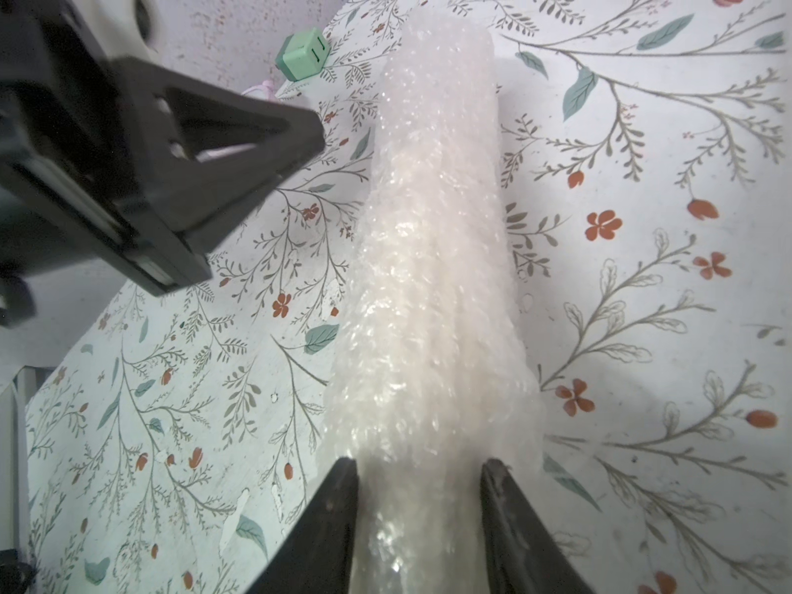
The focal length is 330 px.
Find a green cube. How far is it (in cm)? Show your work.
Position in the image: (302, 54)
Edges: (275, 64), (329, 45)
Size in pixels = √((329 - 275)² + (64 - 45)²) = 57 px
Actual size ≈ 6.1 cm
Depth = focal length · actual size / size in pixels = 330 · 6.1 / 57 = 35.3 cm
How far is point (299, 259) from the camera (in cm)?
25.3
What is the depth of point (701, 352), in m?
0.13
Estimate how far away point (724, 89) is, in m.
0.17
